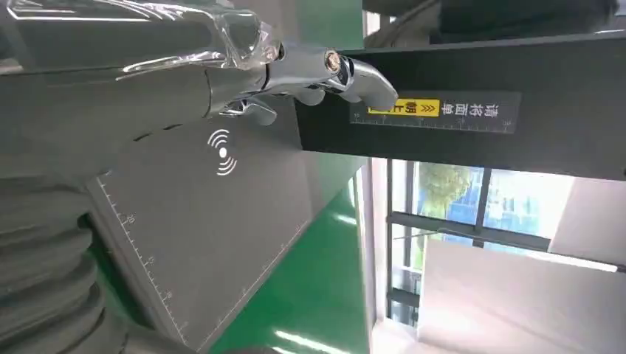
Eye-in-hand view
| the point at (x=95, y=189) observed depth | 25 cm |
